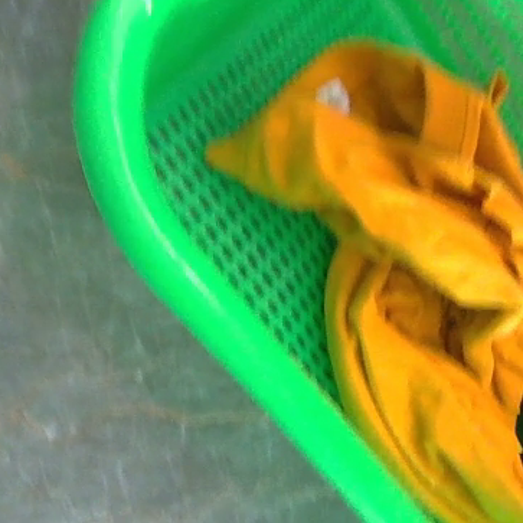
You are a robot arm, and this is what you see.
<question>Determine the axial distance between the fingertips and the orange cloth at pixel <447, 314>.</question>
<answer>About 152 mm</answer>
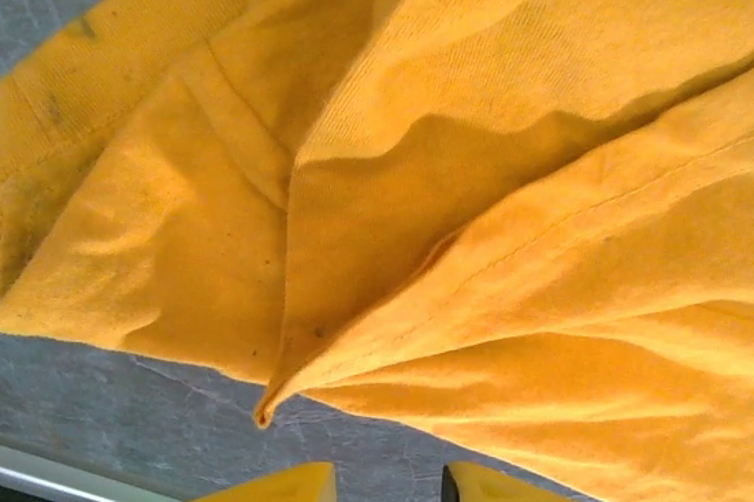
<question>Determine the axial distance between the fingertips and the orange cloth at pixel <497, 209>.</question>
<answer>About 50 mm</answer>
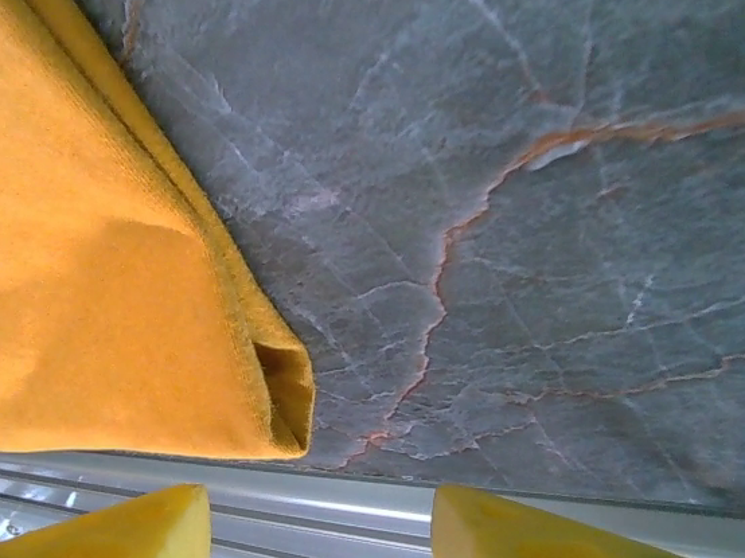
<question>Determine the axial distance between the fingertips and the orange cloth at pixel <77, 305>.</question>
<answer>About 46 mm</answer>
